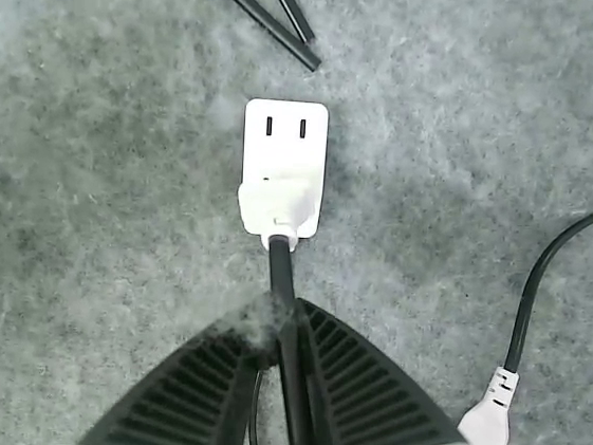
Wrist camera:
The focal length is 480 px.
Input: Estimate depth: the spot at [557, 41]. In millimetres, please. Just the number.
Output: 190
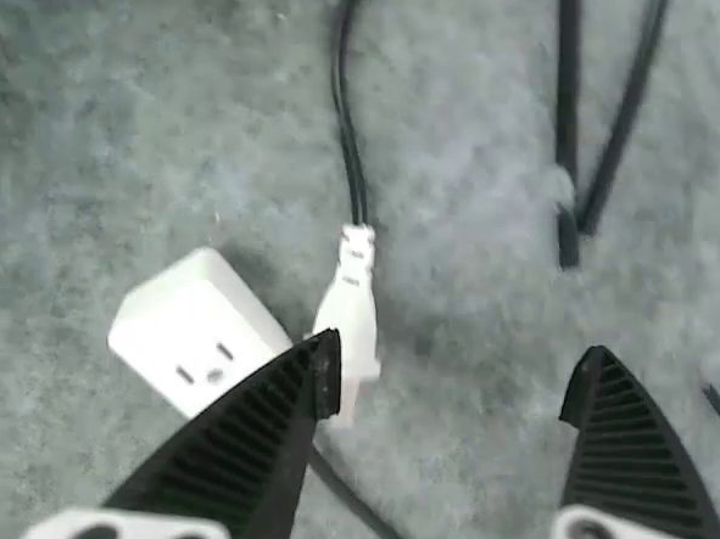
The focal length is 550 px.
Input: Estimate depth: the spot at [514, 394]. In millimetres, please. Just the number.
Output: 174
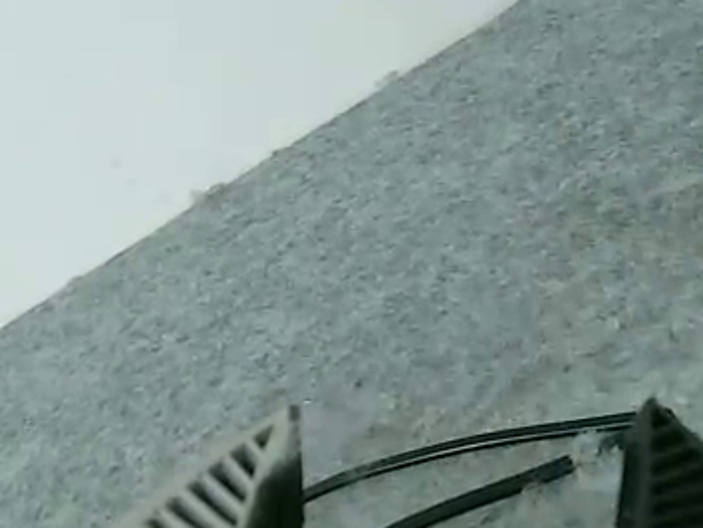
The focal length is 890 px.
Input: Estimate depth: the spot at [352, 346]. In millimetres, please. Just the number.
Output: 337
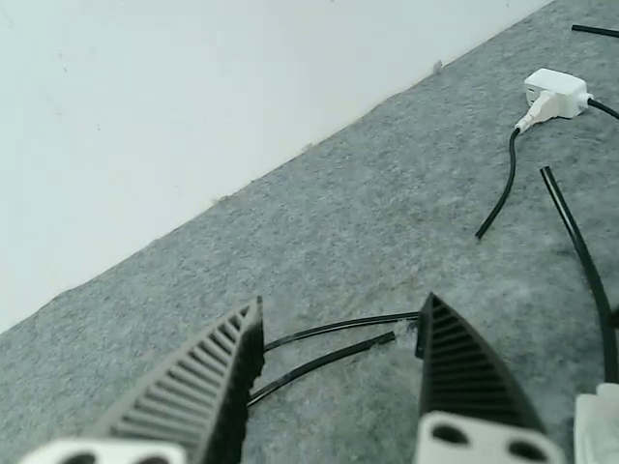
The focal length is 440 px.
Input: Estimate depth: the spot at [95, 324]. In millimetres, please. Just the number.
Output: 387
